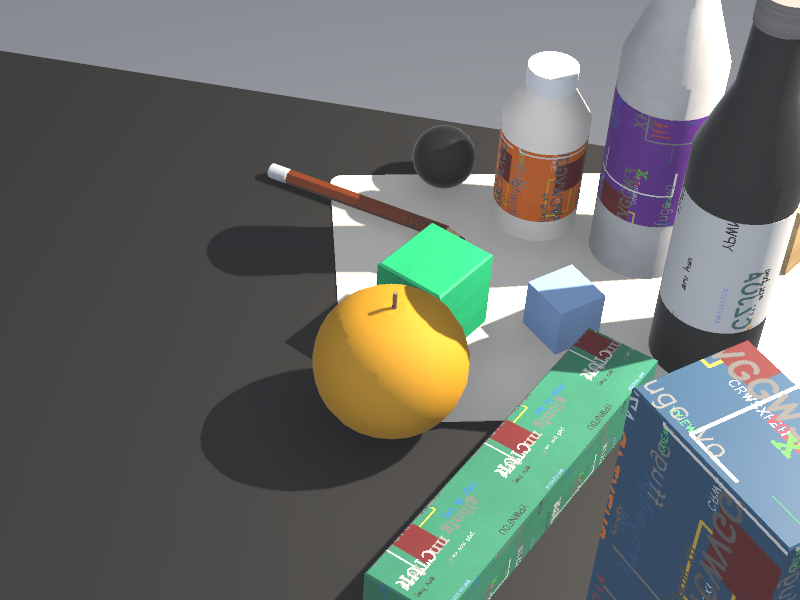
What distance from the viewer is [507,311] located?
2.825 ft

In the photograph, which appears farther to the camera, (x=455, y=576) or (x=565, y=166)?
(x=565, y=166)

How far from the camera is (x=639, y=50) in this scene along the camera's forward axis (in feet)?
2.63

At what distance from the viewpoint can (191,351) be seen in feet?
2.71

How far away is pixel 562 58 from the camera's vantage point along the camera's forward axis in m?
0.86

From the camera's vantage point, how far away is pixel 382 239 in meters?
0.90

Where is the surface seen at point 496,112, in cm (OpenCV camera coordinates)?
(16.0, -31.1, 246.6)

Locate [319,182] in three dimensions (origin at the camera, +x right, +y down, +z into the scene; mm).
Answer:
(-50, -73, 928)

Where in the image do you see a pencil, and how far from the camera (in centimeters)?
(353, 199), 91.9 centimeters

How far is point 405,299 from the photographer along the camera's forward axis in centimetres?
75.3

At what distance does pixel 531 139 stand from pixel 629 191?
0.06 m

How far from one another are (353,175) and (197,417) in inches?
9.00

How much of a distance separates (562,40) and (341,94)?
0.43 meters

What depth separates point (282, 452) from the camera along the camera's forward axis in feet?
2.54

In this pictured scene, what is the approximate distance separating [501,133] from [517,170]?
0.02 m

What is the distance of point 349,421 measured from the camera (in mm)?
755

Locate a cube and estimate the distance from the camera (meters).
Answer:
(562, 308), 0.819 meters

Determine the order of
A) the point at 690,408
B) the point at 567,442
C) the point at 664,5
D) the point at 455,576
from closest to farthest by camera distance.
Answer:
the point at 690,408 → the point at 455,576 → the point at 567,442 → the point at 664,5

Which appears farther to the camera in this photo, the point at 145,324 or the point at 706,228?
the point at 145,324
